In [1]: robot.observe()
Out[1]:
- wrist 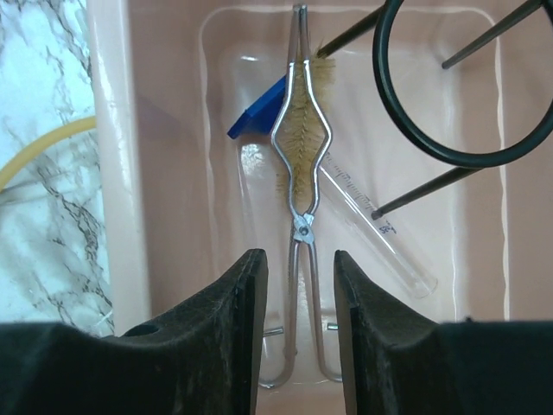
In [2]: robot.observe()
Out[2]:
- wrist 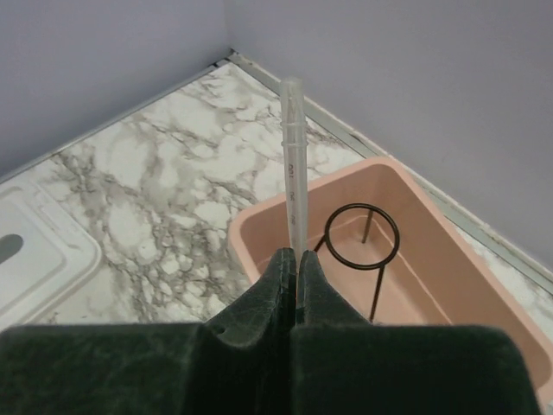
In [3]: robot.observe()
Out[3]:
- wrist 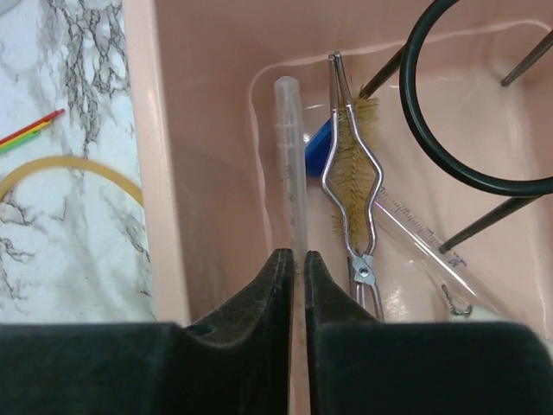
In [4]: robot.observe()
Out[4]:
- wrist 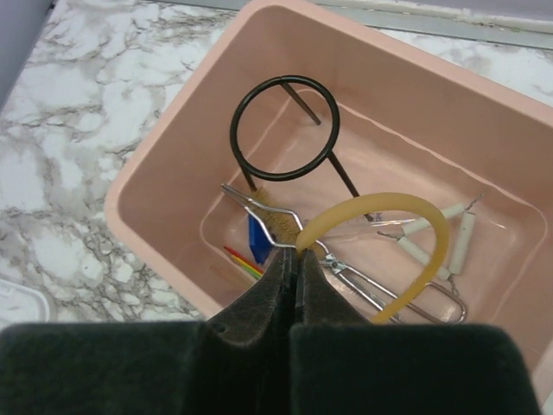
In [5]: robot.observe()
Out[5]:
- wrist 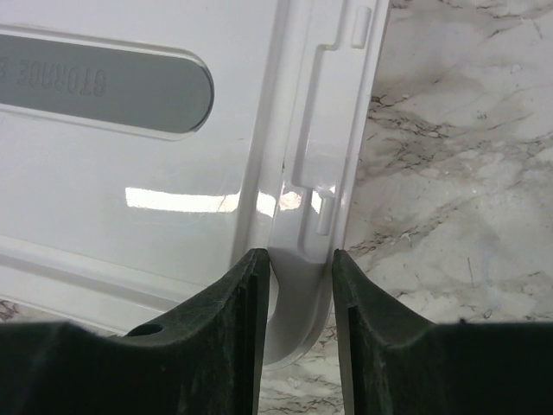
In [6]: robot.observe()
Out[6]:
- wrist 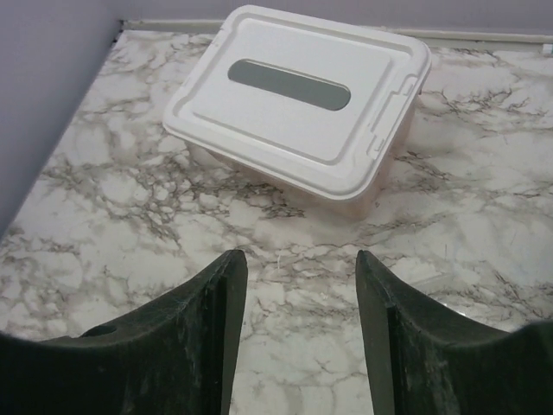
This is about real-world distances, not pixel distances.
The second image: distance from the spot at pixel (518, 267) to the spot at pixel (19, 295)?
About 26.3 inches.

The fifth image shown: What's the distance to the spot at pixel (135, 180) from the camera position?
About 6.4 inches.

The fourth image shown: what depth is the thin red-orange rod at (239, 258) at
About 13.3 inches.

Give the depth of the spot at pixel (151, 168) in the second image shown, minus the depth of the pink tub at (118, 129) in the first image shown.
20.0 inches.

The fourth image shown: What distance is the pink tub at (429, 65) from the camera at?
About 8.9 inches.

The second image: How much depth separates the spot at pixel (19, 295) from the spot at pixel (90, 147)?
About 6.1 inches.

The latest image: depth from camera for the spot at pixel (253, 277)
About 21.1 inches.

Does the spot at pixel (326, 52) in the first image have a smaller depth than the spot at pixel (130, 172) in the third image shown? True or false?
True.

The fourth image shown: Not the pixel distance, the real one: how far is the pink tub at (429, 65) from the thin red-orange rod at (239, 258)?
About 8.5 inches.

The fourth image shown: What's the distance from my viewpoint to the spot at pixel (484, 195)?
About 12.0 inches.

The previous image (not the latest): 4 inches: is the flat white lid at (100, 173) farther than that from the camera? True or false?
True.

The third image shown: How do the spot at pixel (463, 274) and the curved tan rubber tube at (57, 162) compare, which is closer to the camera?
The spot at pixel (463, 274).

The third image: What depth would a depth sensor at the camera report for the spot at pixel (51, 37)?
About 11.9 inches.

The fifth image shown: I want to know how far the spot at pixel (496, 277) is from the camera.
About 10.3 inches.

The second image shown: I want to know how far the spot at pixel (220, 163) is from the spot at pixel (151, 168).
About 4.3 inches.

